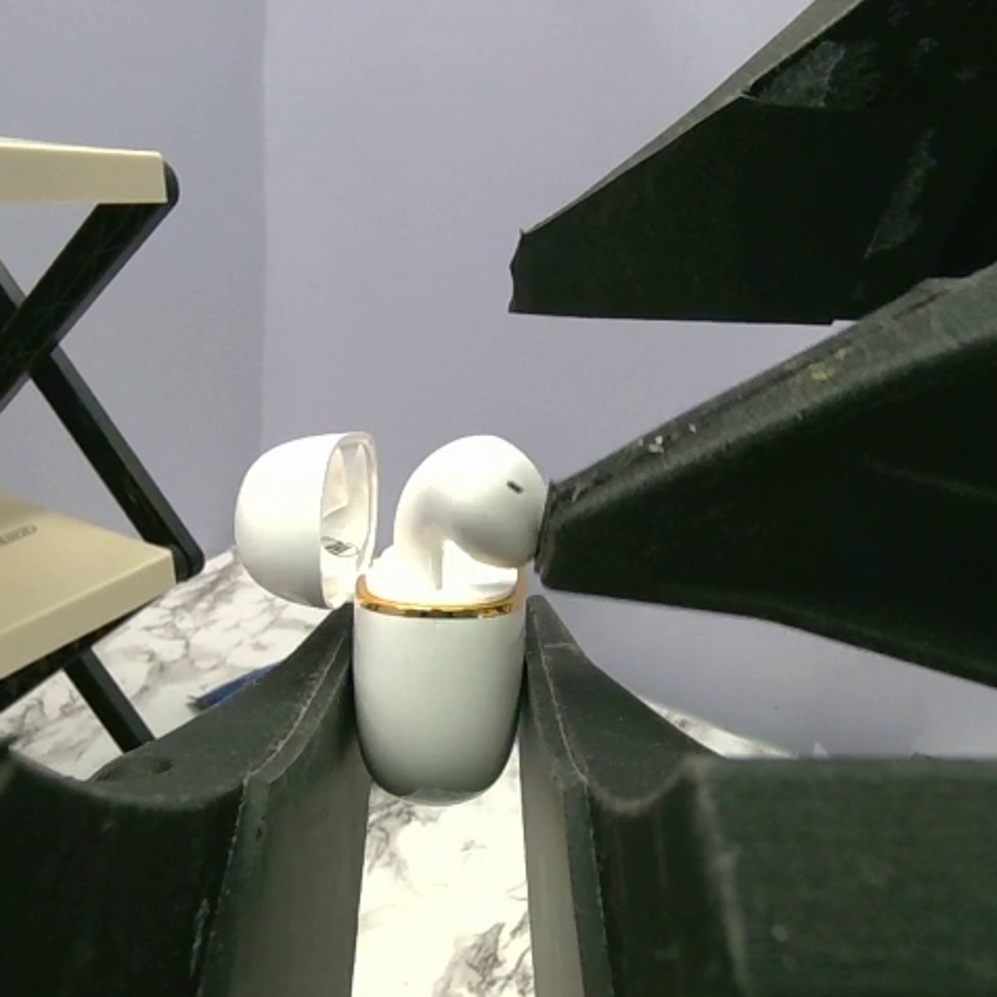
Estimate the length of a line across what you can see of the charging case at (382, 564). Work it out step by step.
Physical size ≈ 5.3 cm
Opposite edges: (305, 438), (504, 764)
Size in the image = sqrt((504 - 305)^2 + (764 - 438)^2) = 382 px
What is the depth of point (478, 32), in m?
0.702
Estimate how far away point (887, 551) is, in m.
0.094
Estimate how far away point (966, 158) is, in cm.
13.7
